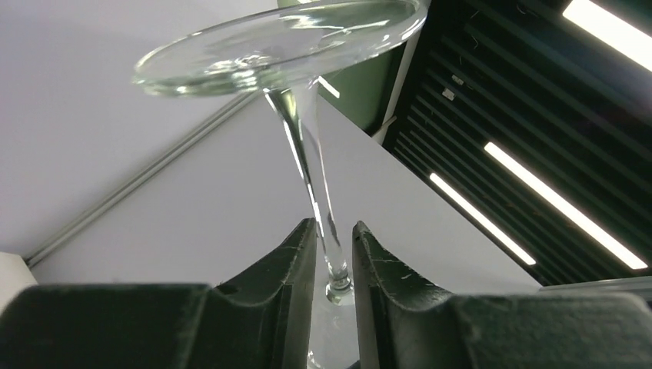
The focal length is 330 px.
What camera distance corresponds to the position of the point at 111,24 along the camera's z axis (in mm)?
642

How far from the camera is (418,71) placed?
288.5 centimetres

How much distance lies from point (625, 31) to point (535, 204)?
1592 mm

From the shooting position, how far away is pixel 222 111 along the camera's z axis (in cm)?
104.0

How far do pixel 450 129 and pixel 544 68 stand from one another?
1.062m

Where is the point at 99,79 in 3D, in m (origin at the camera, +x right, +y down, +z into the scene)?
(-0.493, -0.223, 0.698)

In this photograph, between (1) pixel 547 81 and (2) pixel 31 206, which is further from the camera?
(1) pixel 547 81

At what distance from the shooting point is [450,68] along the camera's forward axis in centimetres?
259.2

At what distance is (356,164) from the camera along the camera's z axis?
39.63 inches

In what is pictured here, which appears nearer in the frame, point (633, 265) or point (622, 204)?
point (622, 204)

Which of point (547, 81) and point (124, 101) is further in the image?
point (547, 81)

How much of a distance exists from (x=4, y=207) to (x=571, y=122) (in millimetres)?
2690

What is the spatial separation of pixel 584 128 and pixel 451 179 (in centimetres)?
152.9

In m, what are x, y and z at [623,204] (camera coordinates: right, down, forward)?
(1.974, 0.132, 2.215)

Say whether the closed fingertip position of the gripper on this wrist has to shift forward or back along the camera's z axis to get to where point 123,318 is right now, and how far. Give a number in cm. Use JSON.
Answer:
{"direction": "back", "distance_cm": 11.7}

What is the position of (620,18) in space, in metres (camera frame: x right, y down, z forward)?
(1.373, -0.790, 1.561)

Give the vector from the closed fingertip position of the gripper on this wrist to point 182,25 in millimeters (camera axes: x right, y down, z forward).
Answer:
(-340, -382, 603)

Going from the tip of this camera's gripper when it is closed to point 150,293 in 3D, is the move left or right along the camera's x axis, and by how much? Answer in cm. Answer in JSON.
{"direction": "left", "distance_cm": 1.8}

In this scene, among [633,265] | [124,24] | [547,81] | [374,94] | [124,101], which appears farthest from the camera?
[374,94]

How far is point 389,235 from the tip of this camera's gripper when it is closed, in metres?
0.806

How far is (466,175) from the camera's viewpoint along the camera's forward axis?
3289 mm

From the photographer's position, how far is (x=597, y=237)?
2550 mm

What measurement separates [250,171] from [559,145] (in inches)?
87.68

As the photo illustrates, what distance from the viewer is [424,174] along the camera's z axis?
3.862 metres

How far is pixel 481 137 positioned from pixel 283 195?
2383mm

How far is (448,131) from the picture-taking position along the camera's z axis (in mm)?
3080

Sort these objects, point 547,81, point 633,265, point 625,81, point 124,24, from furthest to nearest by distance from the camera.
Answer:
point 633,265 → point 547,81 → point 625,81 → point 124,24
